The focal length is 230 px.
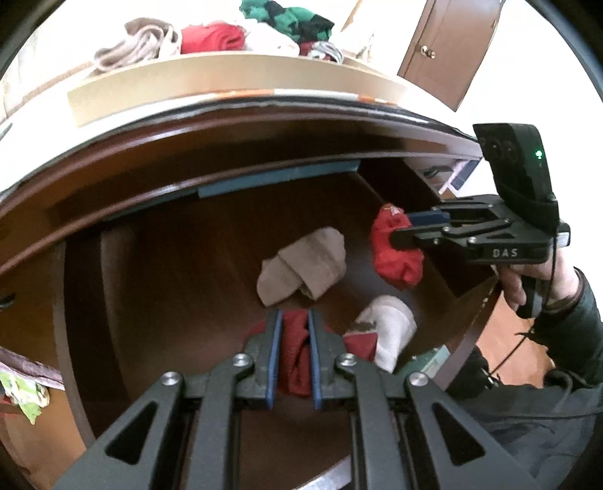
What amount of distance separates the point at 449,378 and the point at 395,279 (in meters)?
0.09

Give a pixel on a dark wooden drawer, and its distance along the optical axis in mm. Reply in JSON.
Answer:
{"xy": [158, 287], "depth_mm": 182}

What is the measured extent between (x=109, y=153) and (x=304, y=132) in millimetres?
115

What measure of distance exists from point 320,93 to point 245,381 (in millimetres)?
162

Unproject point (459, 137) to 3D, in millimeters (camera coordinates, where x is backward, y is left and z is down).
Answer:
(-234, -236, -172)

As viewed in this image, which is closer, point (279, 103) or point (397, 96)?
point (279, 103)

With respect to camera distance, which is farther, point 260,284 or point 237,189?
point 237,189

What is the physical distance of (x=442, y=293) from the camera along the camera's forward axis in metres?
0.24

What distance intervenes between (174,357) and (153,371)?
23 mm

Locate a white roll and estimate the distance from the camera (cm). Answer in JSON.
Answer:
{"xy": [388, 332], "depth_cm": 14.6}

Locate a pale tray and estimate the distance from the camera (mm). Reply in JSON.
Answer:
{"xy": [234, 87], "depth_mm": 109}

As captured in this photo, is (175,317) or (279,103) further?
(175,317)

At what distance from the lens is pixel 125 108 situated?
0.08 m

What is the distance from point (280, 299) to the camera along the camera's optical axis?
0.20 m

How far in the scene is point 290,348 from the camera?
0.10 metres

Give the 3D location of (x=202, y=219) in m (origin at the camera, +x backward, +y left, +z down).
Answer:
(-0.229, 0.098, -0.041)

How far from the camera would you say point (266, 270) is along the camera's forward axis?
20.7 cm

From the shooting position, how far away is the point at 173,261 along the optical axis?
19.8 cm

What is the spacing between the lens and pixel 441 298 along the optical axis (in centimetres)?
24.0

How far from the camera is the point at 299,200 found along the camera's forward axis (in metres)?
0.27
